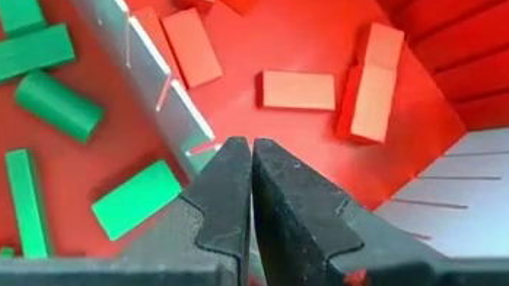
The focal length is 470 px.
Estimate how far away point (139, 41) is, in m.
0.203
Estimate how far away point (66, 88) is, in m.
0.354
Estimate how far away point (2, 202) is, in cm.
34.9
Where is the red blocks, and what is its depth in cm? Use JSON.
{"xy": [191, 47], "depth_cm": 37.7}
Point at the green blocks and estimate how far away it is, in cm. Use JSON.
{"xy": [9, 60], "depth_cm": 35.7}
